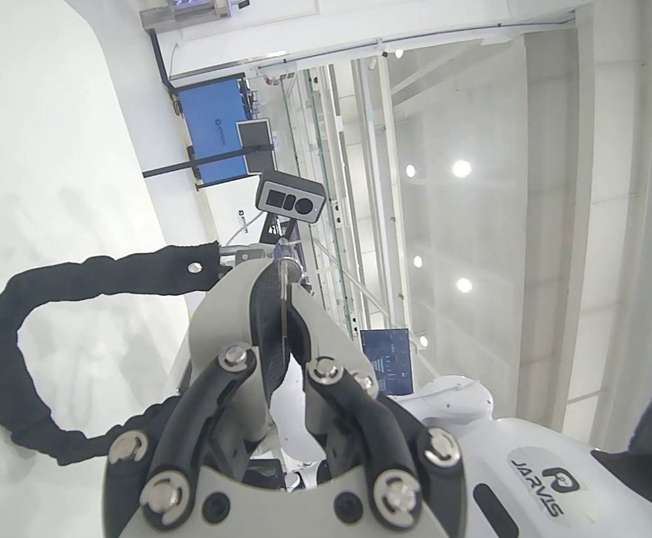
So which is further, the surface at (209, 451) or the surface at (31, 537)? The surface at (31, 537), by depth.
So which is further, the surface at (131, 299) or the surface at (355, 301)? The surface at (355, 301), by depth.
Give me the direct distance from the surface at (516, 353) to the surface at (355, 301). Just about 2.67 meters.
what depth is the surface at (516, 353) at I'd estimate 4.70 meters.
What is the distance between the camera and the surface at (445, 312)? Roughly 5.40 meters from the viewpoint.
